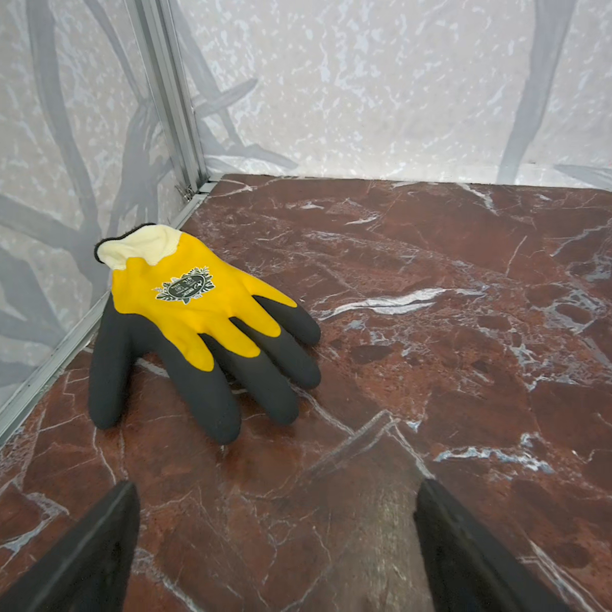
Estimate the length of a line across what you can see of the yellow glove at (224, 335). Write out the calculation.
Physical span ≈ 15.3 cm
Edge pixels: (100, 329), (318, 340)
Apparent span = √((318 − 100)² + (340 − 329)²) = 218 px
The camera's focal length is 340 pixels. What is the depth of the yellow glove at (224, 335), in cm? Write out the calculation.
Depth = focal length × physical span ÷ apparent span = 340 × 15.3 ÷ 218 = 23.9 cm
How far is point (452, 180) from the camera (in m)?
0.41
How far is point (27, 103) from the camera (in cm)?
28.2
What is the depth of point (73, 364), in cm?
25.0
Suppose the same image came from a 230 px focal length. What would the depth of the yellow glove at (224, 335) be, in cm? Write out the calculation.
Depth = focal length × physical span ÷ apparent span = 230 × 15.3 ÷ 218 = 16.1 cm
